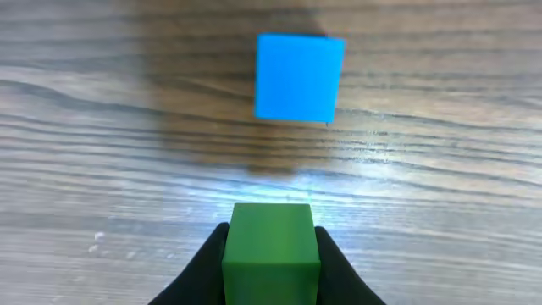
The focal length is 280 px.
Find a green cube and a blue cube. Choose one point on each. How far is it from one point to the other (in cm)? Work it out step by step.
Green cube: pixel (271, 262), depth: about 7.4 cm
Blue cube: pixel (298, 77), depth: about 8.0 cm
Difference in the image plane: about 5.2 cm
Depth difference = 8.0 - 7.4 = 0.6 cm
Distance = sqrt(difference in the image plane^2 + depth difference^2) = sqrt(5.2^2 + 0.6^2) = 5.2 cm
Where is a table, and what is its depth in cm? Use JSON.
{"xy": [102, 170], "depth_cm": 12.2}
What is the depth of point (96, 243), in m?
0.139
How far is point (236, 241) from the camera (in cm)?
8.1
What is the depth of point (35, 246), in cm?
14.0
